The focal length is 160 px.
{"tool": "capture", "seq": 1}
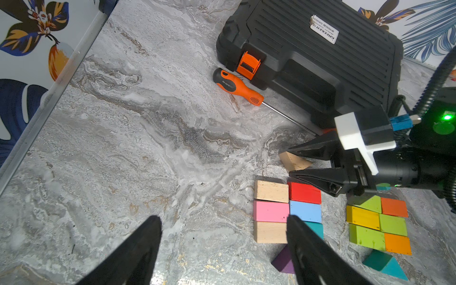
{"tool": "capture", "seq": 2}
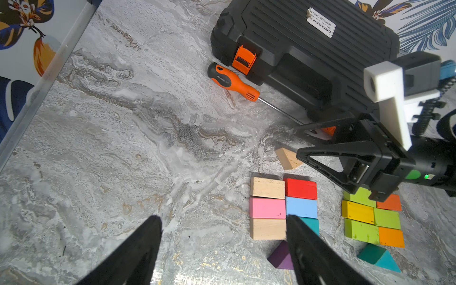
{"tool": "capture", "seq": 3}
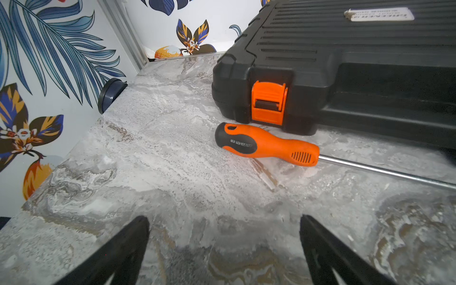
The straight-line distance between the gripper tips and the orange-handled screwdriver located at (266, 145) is 0.092 m.
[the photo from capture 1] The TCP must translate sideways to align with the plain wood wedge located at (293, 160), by 0.127 m right.
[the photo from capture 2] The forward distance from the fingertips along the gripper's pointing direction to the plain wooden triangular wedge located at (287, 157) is 0.179 m.
